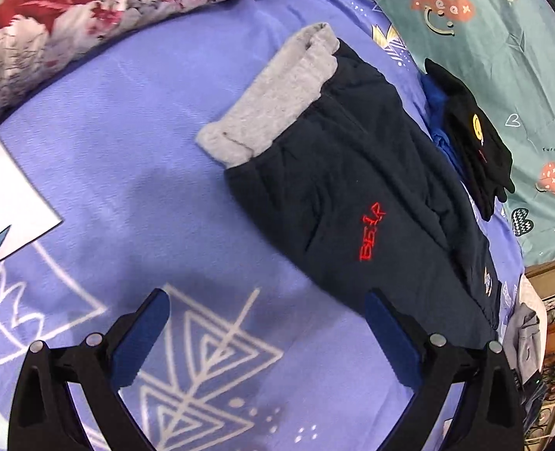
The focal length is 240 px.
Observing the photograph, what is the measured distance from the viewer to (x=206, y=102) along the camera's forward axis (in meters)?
0.160

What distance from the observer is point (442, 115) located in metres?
0.266

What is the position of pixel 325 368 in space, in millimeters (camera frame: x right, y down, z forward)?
(36, 104, 150)

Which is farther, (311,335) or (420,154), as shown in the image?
(420,154)

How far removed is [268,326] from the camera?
14.2 centimetres

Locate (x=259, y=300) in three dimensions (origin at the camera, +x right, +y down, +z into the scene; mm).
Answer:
(-11, 47, 143)

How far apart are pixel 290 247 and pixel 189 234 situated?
6.3 centimetres

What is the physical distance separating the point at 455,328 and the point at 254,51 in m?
0.415

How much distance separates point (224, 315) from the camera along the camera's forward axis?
0.131 meters

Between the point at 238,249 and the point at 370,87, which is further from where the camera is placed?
the point at 370,87

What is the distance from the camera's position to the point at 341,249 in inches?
6.41

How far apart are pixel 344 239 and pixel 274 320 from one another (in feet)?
0.241

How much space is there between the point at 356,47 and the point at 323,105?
0.200 metres

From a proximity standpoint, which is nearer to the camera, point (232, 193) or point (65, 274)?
point (65, 274)

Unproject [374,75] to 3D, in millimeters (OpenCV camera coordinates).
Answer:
(111, -166, 212)

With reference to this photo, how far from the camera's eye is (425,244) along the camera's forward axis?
22.3 centimetres

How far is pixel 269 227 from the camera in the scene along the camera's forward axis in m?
0.149

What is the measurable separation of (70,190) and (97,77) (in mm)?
93

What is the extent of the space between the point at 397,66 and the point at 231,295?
1.396 ft

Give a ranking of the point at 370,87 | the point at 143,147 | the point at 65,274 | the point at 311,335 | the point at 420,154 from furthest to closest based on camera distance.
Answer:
the point at 420,154, the point at 370,87, the point at 311,335, the point at 143,147, the point at 65,274

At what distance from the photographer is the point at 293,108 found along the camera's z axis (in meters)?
0.173

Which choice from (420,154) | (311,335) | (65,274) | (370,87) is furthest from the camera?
(420,154)

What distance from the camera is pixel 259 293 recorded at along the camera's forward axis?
0.474ft
